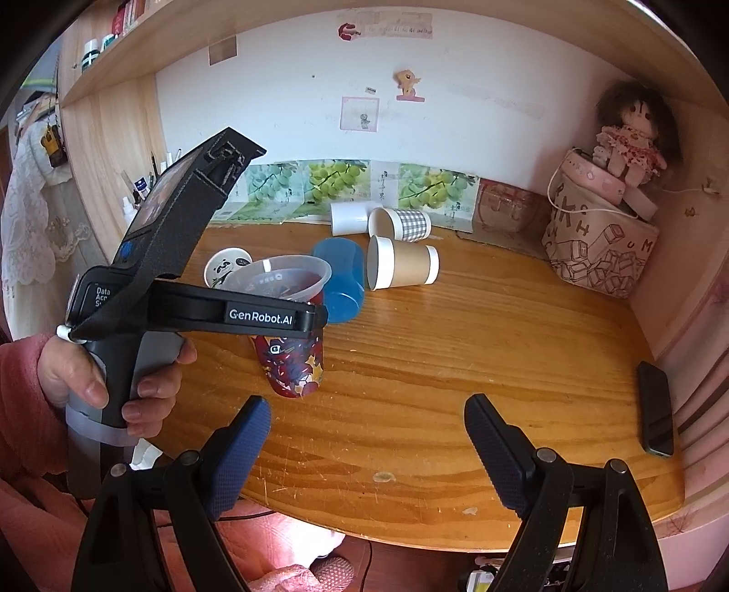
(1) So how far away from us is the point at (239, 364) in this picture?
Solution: approx. 11.4 inches
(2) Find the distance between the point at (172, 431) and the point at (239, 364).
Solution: approx. 4.3 inches
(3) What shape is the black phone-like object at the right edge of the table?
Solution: A rounded rectangle.
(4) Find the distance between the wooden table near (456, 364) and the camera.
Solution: approx. 11.5 inches
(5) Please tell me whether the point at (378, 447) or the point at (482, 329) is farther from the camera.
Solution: the point at (482, 329)
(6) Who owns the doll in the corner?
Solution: Can't tell from the photo.
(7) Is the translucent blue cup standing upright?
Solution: No, it's on its side.
